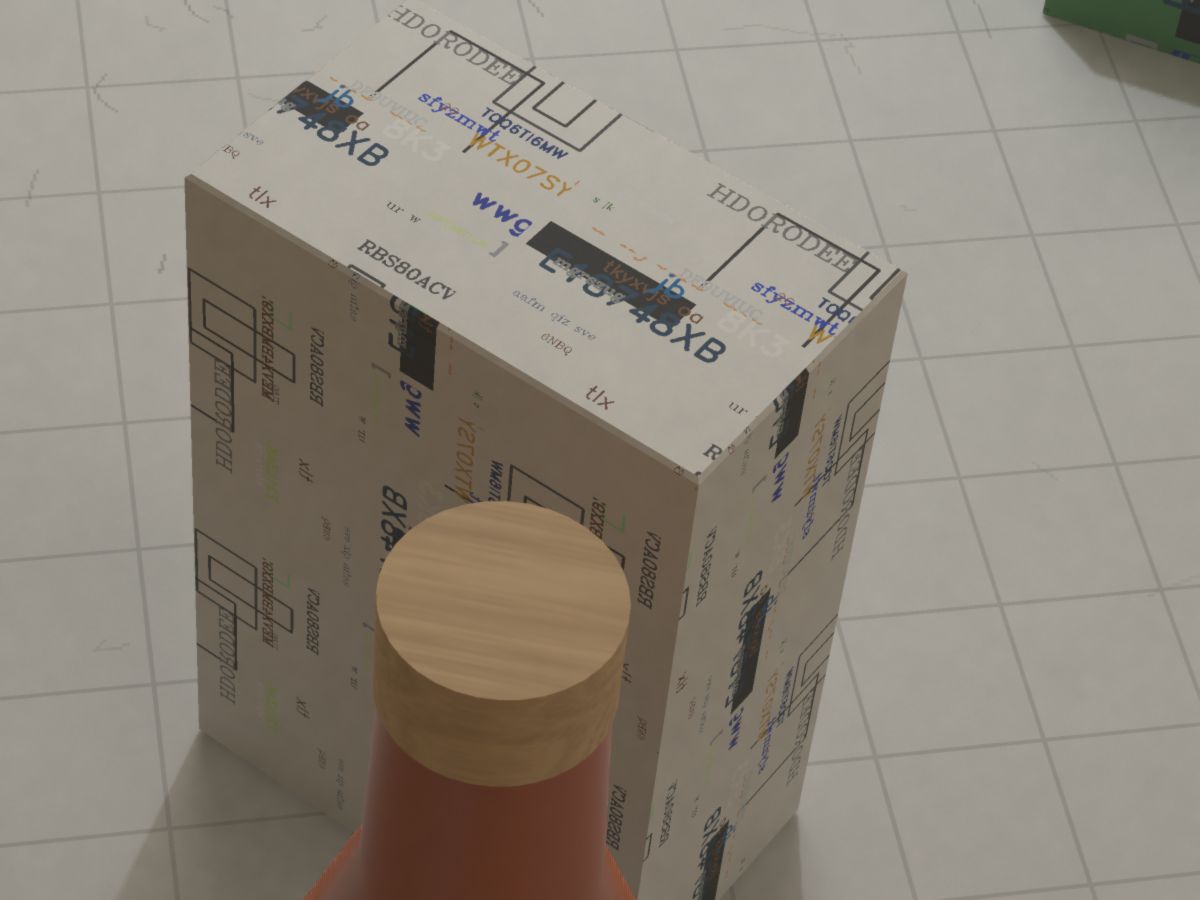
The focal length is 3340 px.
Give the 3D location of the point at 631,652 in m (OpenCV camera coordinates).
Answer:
(0.005, 0.033, 0.550)

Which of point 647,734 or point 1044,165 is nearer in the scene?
point 647,734

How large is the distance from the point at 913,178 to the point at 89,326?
19.5 centimetres

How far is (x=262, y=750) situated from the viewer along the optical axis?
65.0cm

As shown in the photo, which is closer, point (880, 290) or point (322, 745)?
point (880, 290)

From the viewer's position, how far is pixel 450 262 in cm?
53.8

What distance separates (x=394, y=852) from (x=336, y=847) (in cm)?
23.4

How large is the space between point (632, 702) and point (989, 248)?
0.242m

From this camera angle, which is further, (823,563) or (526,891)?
(823,563)

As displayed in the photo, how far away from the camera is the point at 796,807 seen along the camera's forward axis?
2.154 ft

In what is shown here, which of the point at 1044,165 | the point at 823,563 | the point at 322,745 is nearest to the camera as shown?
the point at 823,563

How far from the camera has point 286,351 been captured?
1.836 ft

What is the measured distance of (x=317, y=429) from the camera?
0.568 meters

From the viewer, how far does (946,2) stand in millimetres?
824

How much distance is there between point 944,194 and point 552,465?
26.9cm

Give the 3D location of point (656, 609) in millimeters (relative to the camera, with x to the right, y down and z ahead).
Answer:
(9, 26, 538)

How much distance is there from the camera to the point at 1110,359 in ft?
2.451

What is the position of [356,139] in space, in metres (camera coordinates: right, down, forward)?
(-0.040, -0.052, 0.555)

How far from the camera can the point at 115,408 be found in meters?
0.716

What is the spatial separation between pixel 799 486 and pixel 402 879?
0.157m

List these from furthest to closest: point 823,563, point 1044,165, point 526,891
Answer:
point 1044,165 > point 823,563 > point 526,891

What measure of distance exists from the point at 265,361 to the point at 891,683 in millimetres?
176

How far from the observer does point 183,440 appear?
2.333 feet
